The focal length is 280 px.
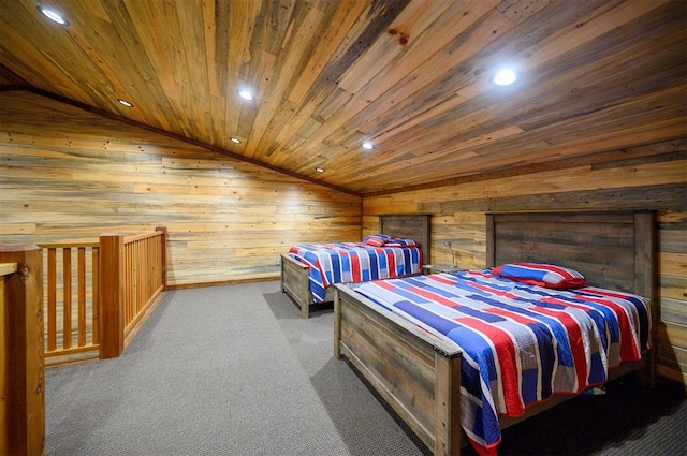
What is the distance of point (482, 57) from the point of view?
1465 millimetres

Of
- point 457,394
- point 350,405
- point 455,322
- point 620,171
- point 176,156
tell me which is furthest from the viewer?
point 176,156

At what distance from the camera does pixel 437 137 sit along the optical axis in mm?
2551

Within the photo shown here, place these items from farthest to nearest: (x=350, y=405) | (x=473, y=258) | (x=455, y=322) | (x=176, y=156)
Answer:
(x=176, y=156)
(x=473, y=258)
(x=350, y=405)
(x=455, y=322)

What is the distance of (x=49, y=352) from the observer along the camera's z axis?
2227 millimetres

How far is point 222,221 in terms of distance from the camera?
4.93m

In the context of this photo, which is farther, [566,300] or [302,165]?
[302,165]

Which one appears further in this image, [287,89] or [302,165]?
[302,165]

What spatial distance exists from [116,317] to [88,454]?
4.11ft

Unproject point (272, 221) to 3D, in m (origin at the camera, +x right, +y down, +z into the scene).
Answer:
(-1.37, -0.12, 5.29)

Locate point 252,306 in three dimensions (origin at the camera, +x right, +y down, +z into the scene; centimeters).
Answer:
(-123, 106, 374)

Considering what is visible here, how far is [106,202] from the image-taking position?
4230mm

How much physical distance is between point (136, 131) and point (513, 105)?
514cm

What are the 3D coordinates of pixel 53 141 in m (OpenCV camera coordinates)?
(-4.20, -1.26, 4.00)

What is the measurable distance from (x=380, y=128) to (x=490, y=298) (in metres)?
1.72

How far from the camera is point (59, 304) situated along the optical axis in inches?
152

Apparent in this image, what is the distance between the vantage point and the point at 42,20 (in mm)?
2146

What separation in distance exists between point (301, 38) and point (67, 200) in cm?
458

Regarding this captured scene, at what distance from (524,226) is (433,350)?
7.17 ft

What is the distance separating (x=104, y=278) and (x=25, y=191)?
3008mm

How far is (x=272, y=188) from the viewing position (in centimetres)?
528

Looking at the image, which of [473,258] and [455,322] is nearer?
[455,322]

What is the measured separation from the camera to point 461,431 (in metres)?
1.26
